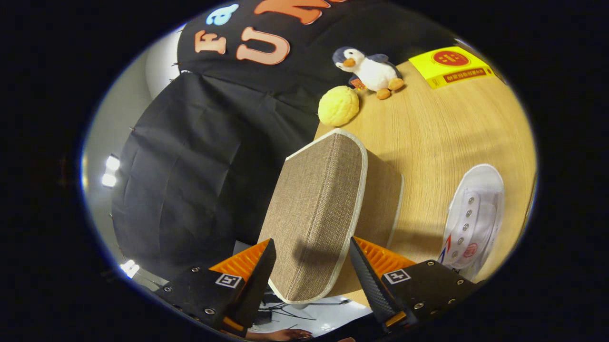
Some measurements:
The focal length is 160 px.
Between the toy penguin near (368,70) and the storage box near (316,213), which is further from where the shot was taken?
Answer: The toy penguin.
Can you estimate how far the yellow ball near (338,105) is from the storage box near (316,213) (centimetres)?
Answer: 44.1 centimetres.
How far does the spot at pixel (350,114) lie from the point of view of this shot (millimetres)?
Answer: 474 millimetres.
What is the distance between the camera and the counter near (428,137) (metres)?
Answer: 0.240 metres.
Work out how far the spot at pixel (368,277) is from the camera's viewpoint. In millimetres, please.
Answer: 77 millimetres.
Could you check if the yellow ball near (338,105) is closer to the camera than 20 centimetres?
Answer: No.
